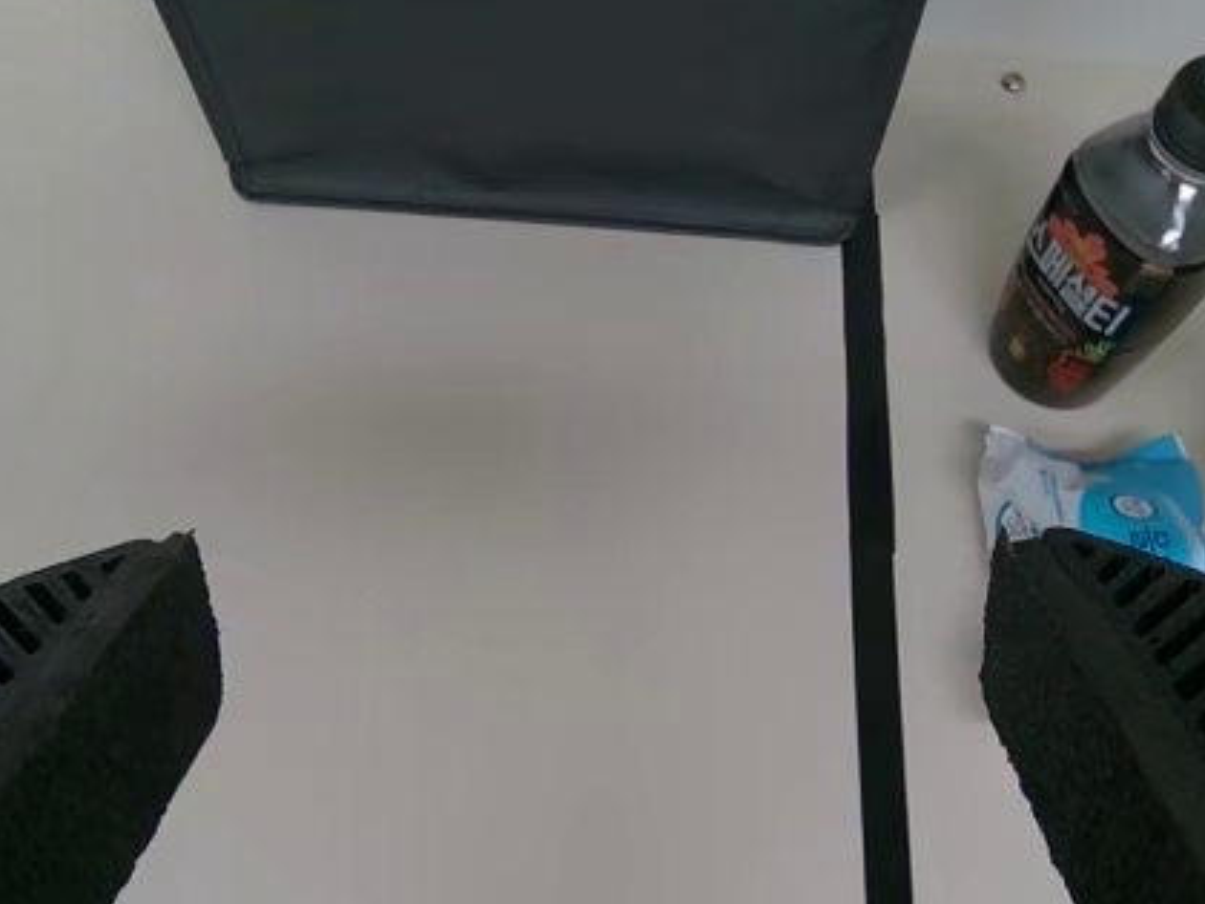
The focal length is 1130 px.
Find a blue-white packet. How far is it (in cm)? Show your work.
Pixel: (1134, 495)
Endpoints: (978, 495), (1202, 502)
Span in the image = √((1202 − 978)² + (502 − 495)²) = 224 px
Physical span ≈ 8.6 cm
Distance = focal length × physical span ÷ span in the image = 1130 × 8.6 ÷ 224 = 43.4 cm
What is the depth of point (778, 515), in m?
0.475
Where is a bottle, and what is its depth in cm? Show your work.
Pixel: (1154, 208)
Endpoints: (1070, 161), (1204, 295)
Span in the image = √((1204 − 1070)² + (295 − 161)²) = 190 px
Physical span ≈ 7.2 cm
Distance = focal length × physical span ÷ span in the image = 1130 × 7.2 ÷ 190 = 42.8 cm
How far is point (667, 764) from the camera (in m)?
0.428
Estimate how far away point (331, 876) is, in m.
0.401
